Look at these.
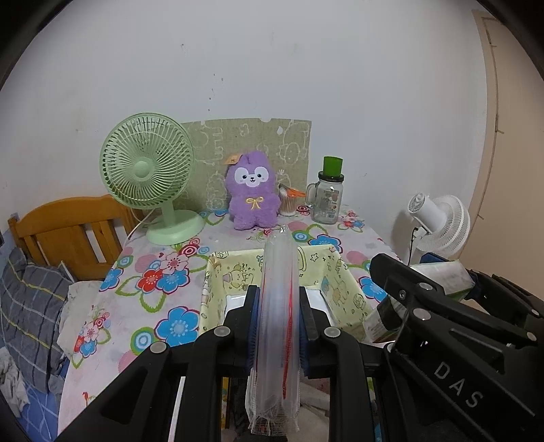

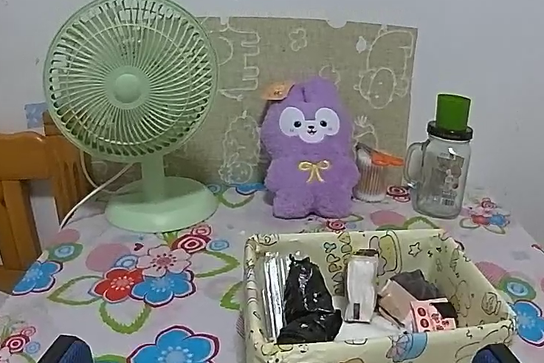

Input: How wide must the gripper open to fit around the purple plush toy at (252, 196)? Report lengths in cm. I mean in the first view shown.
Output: roughly 13.0 cm
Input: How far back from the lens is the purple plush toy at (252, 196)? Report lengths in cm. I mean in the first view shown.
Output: roughly 52.4 cm
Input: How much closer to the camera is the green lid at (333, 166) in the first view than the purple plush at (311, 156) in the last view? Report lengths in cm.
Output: 14.1 cm
